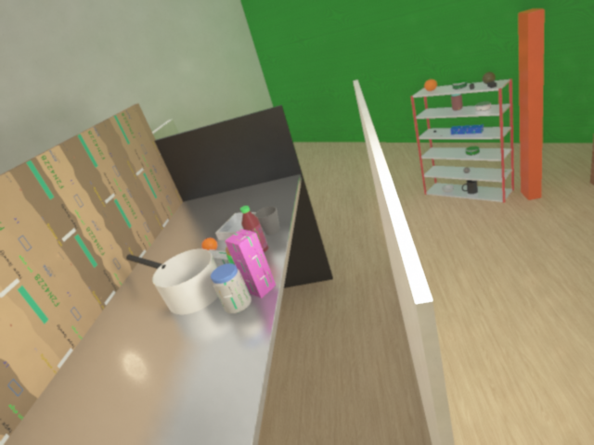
depth to the point at column 236, row 222: 1.71 m
depth to the point at column 384, row 263: 2.31 m
depth to the pot at column 180, row 272: 1.36 m
depth to the bottle at column 253, row 226: 1.37 m
depth to the box at column 251, row 262: 1.14 m
depth to the point at column 24, row 164: 1.19 m
